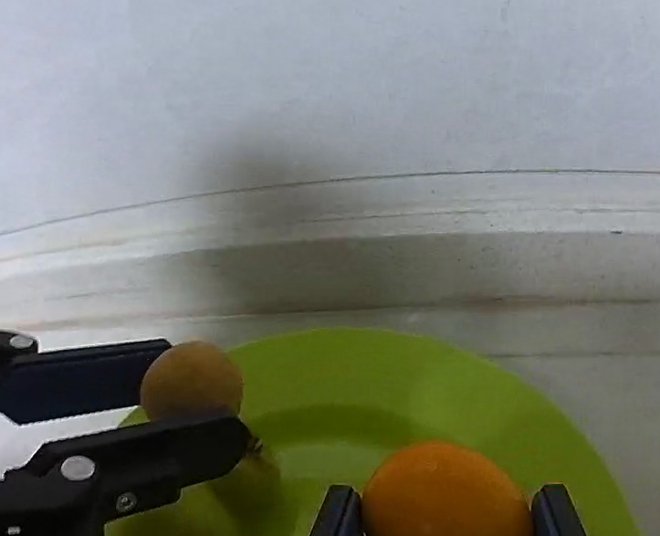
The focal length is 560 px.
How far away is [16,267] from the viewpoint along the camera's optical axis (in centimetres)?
29.5

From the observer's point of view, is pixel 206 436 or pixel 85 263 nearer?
pixel 206 436

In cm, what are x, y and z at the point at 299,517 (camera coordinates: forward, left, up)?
(19.4, 1.4, -9.1)

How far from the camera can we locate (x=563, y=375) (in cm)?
21.8

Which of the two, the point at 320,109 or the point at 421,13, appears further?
the point at 320,109

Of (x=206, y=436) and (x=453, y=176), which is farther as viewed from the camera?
(x=453, y=176)

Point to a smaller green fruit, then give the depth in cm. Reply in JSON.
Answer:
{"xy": [256, 475], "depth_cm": 18.8}

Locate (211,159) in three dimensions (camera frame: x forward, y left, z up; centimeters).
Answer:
(24.1, 5.3, 4.8)

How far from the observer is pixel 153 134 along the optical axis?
0.235 meters

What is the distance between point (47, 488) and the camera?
9.0 centimetres

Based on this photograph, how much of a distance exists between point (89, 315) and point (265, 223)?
5.06 inches

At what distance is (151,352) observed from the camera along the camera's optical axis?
0.155 meters

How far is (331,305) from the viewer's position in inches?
10.61

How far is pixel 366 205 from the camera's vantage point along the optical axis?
0.790 feet

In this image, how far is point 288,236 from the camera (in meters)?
0.249

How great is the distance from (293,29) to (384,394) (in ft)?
0.467

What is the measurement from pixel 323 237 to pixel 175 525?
134 millimetres

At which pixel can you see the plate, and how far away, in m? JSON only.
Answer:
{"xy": [558, 443], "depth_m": 0.177}

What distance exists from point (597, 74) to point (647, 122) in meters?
0.031
